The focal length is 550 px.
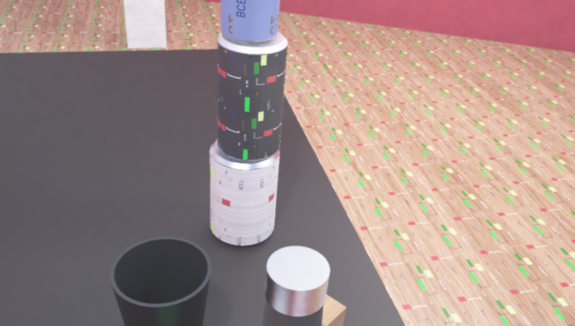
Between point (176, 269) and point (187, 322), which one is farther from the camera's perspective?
point (176, 269)

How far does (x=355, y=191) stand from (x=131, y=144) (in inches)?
45.95

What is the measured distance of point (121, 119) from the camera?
2.731 feet

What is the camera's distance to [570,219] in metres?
1.797

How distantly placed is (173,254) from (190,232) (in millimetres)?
155

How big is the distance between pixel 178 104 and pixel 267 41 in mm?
420

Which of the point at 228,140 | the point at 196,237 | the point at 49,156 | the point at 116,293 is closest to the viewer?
the point at 116,293

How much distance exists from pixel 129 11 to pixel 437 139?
1.578 metres

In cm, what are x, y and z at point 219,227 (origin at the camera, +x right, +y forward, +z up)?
(-7.5, 60.3, -7.1)

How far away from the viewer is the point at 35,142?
0.762 m

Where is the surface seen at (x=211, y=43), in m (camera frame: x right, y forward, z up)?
(-0.399, 2.885, 0.628)

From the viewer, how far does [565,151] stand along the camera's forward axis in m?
2.180

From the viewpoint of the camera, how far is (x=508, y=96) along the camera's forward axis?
259.0cm

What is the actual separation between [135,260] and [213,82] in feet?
1.827

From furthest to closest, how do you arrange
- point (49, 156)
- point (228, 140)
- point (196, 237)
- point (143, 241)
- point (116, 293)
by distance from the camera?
1. point (49, 156)
2. point (196, 237)
3. point (228, 140)
4. point (143, 241)
5. point (116, 293)

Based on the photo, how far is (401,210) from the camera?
1771mm

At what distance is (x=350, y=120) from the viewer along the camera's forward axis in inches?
89.39

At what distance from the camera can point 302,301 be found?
0.822 feet

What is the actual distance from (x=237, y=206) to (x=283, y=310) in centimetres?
32.7

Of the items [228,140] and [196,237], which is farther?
[196,237]

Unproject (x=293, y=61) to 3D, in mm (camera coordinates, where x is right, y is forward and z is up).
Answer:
(29, 2762, 512)

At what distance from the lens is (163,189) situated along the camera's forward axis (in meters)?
0.691

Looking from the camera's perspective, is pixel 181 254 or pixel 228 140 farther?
pixel 228 140
